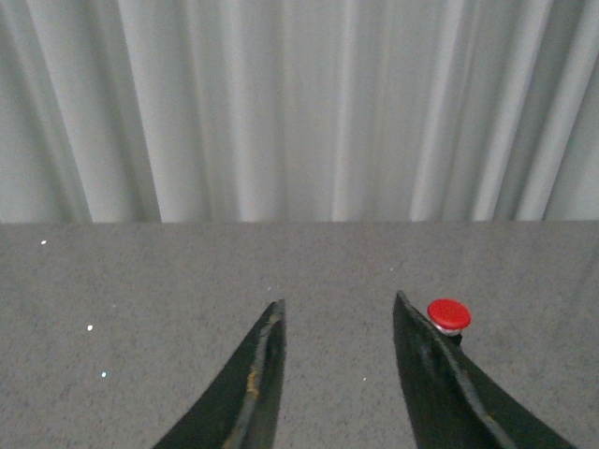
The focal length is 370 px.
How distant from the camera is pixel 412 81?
55.9 centimetres

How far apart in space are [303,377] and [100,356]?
21.7cm

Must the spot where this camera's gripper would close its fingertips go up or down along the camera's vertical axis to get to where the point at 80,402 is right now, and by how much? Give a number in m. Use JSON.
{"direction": "down", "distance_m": 0.143}

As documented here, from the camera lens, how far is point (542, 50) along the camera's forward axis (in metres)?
0.54

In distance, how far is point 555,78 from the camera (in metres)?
0.56

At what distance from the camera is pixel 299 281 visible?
0.51 m

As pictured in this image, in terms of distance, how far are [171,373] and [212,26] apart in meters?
0.45

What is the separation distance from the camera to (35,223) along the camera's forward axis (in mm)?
666

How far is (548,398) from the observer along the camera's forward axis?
34.7 centimetres

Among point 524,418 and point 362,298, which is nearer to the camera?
point 524,418

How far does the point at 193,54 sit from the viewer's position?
1.785ft

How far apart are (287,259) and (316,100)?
9.70 inches

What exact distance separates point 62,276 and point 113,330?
0.16 metres

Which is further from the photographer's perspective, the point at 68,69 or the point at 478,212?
the point at 478,212

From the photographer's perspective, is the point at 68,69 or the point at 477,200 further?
the point at 477,200

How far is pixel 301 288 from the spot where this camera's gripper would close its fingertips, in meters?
0.40

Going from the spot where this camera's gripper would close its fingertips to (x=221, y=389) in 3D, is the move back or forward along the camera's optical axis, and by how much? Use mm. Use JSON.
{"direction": "back", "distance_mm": 36}

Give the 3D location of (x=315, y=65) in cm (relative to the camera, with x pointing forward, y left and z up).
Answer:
(54.8, -2.5, 24.2)

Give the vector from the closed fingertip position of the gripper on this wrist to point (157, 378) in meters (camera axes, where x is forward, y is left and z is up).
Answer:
(0.267, 0.151, -0.129)

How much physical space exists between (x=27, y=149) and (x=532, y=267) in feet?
2.64

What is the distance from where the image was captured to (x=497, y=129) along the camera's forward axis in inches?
22.99

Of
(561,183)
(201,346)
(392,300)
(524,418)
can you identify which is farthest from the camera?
(561,183)

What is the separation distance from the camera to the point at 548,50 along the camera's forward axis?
1.781 ft

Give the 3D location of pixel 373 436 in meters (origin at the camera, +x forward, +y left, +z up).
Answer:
(0.315, -0.063, -0.175)

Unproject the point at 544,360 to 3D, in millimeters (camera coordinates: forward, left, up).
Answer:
(386, -255, -136)

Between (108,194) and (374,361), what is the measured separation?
51.5 cm

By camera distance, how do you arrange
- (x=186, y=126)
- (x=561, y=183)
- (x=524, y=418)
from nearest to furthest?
(x=524, y=418)
(x=186, y=126)
(x=561, y=183)
